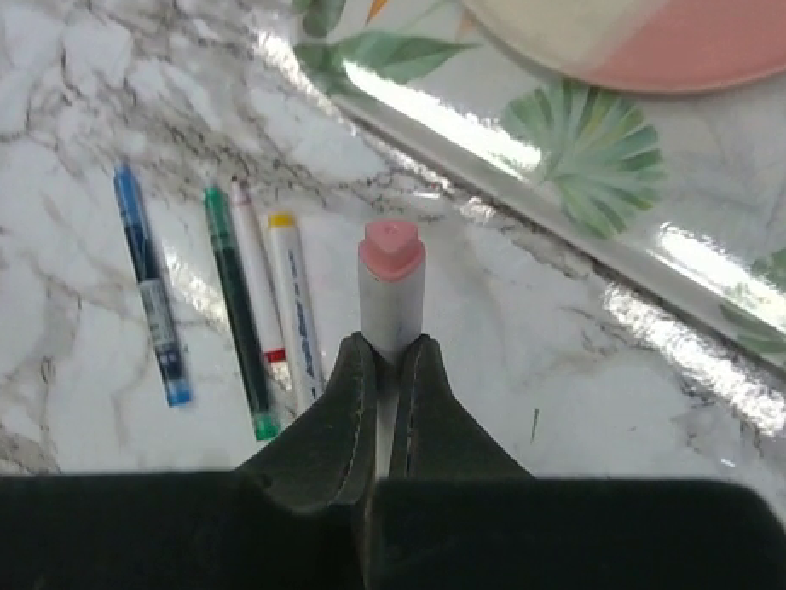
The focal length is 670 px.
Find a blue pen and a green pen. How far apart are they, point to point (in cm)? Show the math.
Blue pen: at (154, 295), depth ~ 30.4 cm
Green pen: at (225, 253), depth ~ 29.8 cm
Difference across the image ~ 4.0 cm
Depth difference = 30.4 - 29.8 = 0.6 cm
Straight-line distance = sqrt(difference across the image**2 + depth difference**2) = sqrt(4.0**2 + 0.6**2) = 4.0 cm
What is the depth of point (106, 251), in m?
0.318
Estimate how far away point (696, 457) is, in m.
0.260
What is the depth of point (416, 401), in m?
0.104
